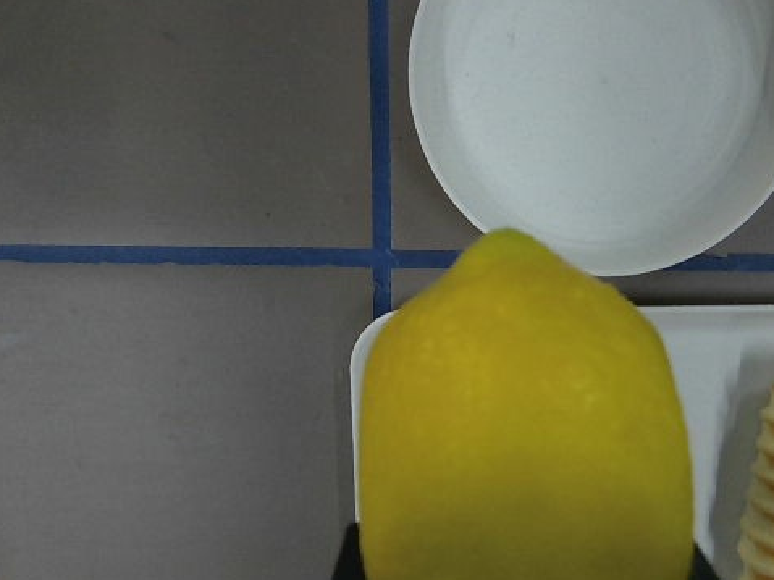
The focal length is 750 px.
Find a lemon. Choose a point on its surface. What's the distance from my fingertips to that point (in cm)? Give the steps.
Where the fingertips would meet: at (514, 561), depth: about 16.0 cm
Lemon: at (525, 480), depth: about 12.0 cm
Forward = object depth - fingertip depth = 12.0 - 16.0 = -4.0 cm
Right of the fingertips: about -0.1 cm
Down from the fingertips: about -2.7 cm
Straight-line distance = sqrt(forward^2 + right^2 + down^2) = sqrt((-4.0)^2 + (-0.1)^2 + (-2.7)^2) = 4.8 cm
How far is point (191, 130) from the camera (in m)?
0.397
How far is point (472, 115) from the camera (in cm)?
39.0
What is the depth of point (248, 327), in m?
0.416
